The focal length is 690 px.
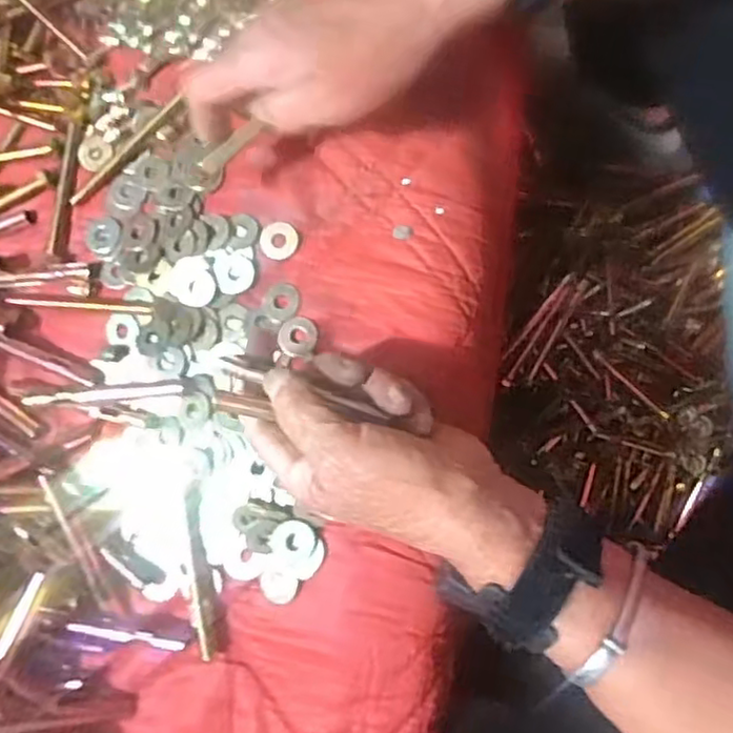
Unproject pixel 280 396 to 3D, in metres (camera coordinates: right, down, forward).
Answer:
(-0.038, 0.012, 0.321)

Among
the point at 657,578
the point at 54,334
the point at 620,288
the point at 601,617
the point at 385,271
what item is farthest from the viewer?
the point at 620,288

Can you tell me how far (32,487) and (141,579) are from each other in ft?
0.255

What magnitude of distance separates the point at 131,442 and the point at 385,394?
0.166 m

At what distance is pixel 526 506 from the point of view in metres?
0.304

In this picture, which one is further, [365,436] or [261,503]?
[261,503]

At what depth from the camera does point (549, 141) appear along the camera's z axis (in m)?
0.717

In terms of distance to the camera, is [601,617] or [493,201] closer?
[601,617]

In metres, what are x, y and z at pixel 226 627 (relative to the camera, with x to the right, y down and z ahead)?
(-0.071, 0.134, 0.388)

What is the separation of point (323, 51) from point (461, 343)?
172 mm

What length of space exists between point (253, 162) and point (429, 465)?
0.214 metres

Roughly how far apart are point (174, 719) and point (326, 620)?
93mm

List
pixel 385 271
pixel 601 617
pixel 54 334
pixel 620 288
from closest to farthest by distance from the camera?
pixel 601 617
pixel 385 271
pixel 54 334
pixel 620 288

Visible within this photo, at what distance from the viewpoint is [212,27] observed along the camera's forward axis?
41.8 centimetres

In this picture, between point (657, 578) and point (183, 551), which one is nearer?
point (657, 578)

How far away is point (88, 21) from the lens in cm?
43.1

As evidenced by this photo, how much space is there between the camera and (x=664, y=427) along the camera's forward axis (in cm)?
63.2

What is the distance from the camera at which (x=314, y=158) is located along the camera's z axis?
39.5 cm

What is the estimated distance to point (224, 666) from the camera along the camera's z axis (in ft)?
1.266

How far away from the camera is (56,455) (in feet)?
1.352

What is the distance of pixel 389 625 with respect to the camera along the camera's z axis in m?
0.368

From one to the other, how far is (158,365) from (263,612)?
144mm

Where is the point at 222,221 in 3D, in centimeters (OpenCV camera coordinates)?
(-8.3, -8.6, 40.5)
